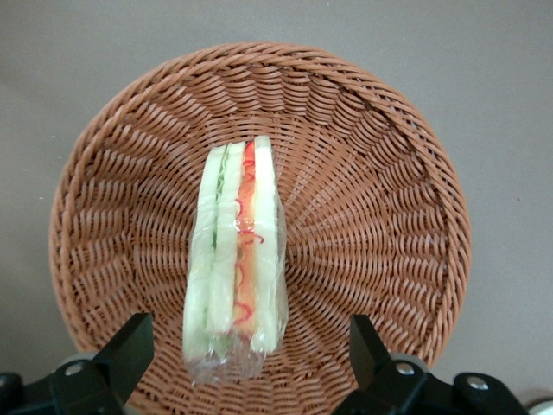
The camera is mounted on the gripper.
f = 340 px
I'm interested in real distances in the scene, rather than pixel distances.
A straight line from pixel [1, 183] to pixel [209, 281] would be 23.3 centimetres long.
Depth comparison of the basket @ [380, 224] and the sandwich @ [238, 259]: the farther is the basket.
Pixel [16, 198] has a depth from the camera of 28.2 centimetres.
The nearer to the camera, of pixel [196, 32] and pixel [209, 281], is pixel [209, 281].
